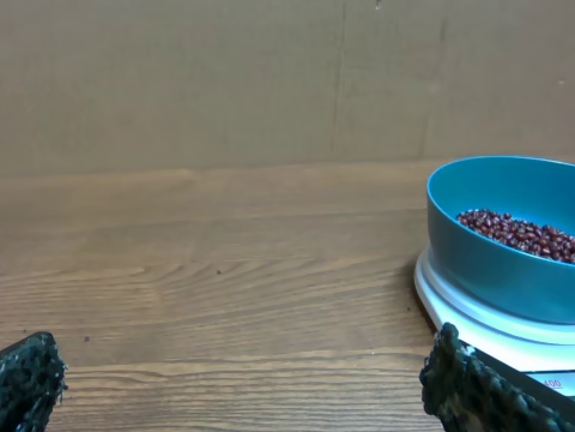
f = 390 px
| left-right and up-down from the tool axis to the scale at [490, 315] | 17.2 cm right, 11.4 cm down |
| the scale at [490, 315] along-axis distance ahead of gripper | 14.8 cm |
